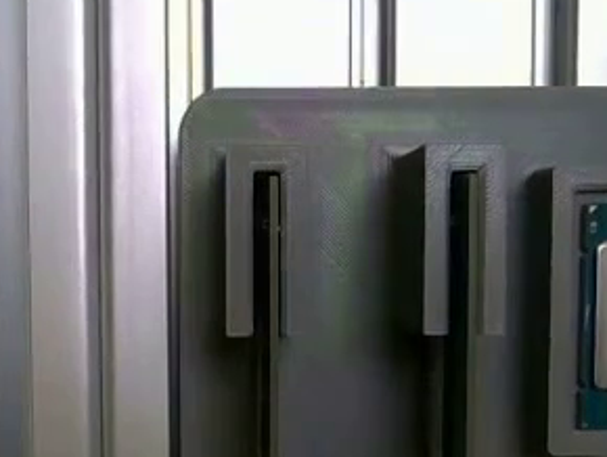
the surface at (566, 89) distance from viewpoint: 18.3 cm
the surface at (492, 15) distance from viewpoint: 19.0 cm
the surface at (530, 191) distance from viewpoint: 17.9 cm
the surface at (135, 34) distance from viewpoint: 18.0 cm
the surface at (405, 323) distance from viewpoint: 17.5 cm
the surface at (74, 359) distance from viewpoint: 17.4 cm
